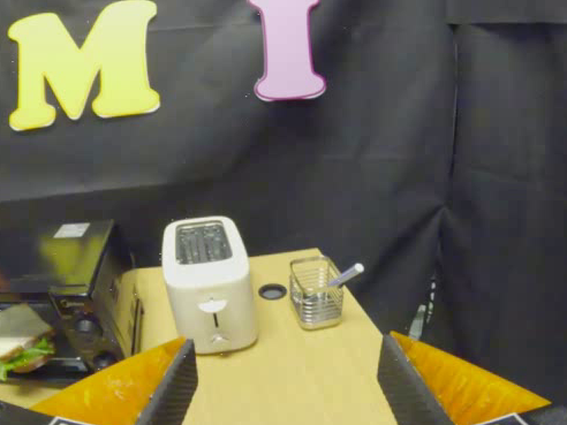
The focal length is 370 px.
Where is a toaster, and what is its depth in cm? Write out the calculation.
Position in the image: (210, 285)
Edges: (167, 292), (251, 278)
Size in pixels = √((251 − 167)² + (292 − 278)²) = 85 px
Real size ≈ 11.7 cm
Distance from the camera = focal length × real size / size in pixels = 370 × 11.7 / 85 = 50.9 cm
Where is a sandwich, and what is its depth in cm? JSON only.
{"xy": [17, 340], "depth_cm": 37.6}
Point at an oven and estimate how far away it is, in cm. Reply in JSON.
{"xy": [21, 295], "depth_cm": 36.7}
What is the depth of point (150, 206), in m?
0.811
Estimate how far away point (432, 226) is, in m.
1.034
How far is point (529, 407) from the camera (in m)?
0.070
